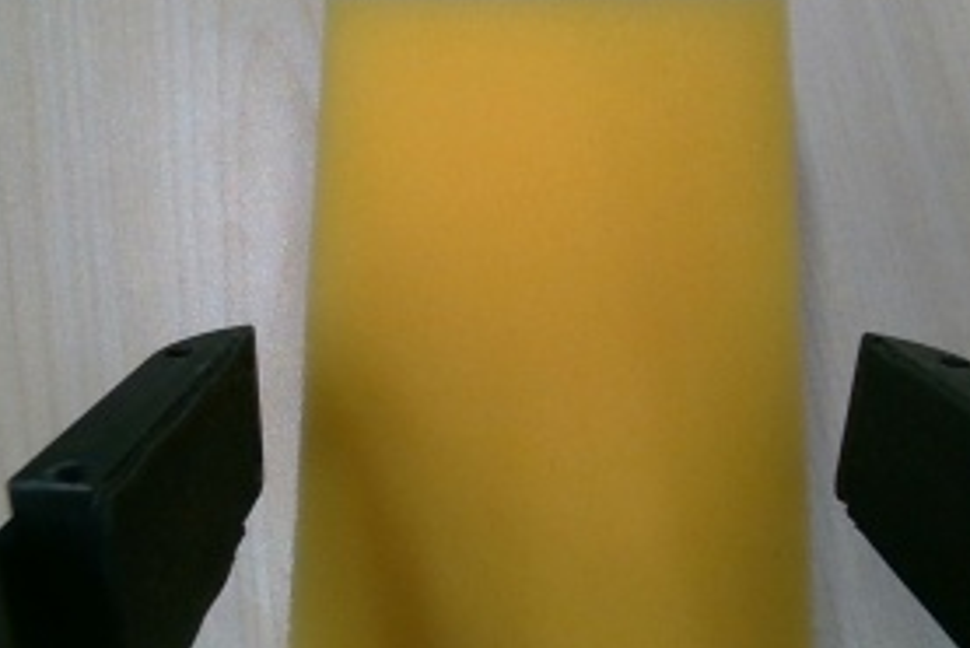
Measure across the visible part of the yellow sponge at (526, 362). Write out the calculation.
Physical size ≈ 6.7 cm
Edges: (309, 362), (796, 362)
Size in the image = 796 - 309 = 487 px
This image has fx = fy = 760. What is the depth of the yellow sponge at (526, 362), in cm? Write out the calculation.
Depth = focal length · physical size / size in the image = 760 · 6.7 / 487 = 10.5 cm
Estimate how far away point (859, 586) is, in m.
0.130
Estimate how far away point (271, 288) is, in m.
0.145
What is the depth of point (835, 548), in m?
0.131
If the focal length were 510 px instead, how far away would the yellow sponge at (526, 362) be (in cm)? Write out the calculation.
Depth = focal length · physical size / size in the image = 510 · 6.7 / 487 = 7.0 cm
